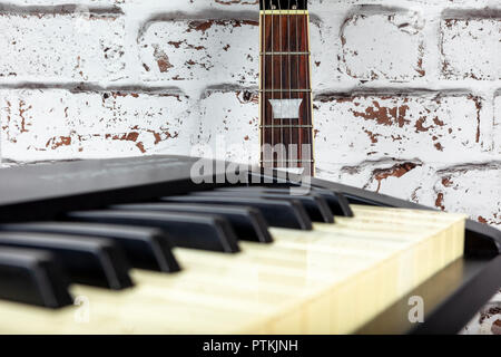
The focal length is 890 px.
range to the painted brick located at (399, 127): 35.0 in
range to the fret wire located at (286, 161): 30.1 in
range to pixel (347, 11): 34.7 in
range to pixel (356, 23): 34.7 in
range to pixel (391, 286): 19.2 in
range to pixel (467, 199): 35.1 in
